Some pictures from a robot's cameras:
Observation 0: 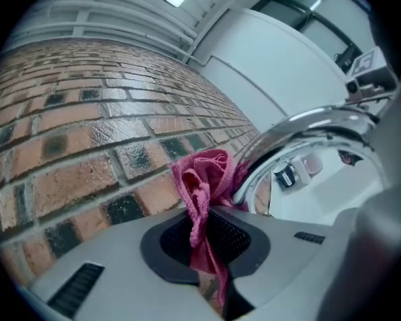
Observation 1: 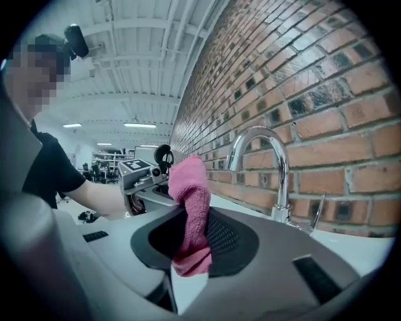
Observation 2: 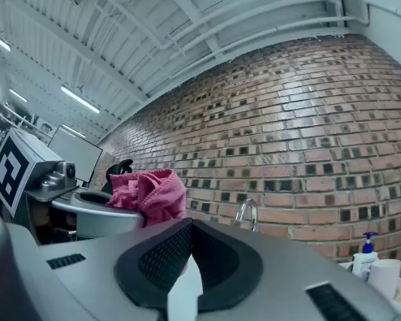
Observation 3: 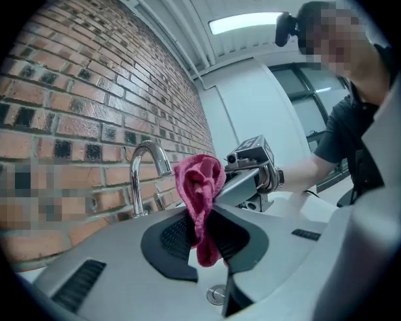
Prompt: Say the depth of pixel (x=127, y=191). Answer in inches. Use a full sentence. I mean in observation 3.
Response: Pixel (x=127, y=191) appears at a camera distance of 9.5 in.

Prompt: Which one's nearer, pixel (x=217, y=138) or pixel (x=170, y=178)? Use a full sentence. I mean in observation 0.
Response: When pixel (x=217, y=138) and pixel (x=170, y=178) are compared by distance to the camera, the closer is pixel (x=170, y=178).

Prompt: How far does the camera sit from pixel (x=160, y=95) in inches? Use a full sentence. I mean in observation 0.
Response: Measured from the camera, pixel (x=160, y=95) is 10.2 in away.

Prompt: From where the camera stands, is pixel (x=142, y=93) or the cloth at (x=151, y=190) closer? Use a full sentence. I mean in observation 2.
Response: Weighing pixel (x=142, y=93) against the cloth at (x=151, y=190) for camera distance, the nearer is the cloth at (x=151, y=190).

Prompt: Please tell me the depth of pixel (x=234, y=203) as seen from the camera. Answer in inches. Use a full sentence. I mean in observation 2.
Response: The camera sees pixel (x=234, y=203) at a depth of 20.9 in.

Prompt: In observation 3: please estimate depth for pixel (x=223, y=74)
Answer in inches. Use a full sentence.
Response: The camera sees pixel (x=223, y=74) at a depth of 56.6 in.

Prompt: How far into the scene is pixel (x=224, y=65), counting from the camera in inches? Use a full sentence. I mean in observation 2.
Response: The distance between the lens and pixel (x=224, y=65) is 42.3 in.

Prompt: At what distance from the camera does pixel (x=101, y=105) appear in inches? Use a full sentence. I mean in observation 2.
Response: Along the camera's viewing axis, pixel (x=101, y=105) is 96.9 in out.

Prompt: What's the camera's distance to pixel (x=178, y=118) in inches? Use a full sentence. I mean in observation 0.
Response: Relative to the camera, pixel (x=178, y=118) sits at a depth of 9.8 in.

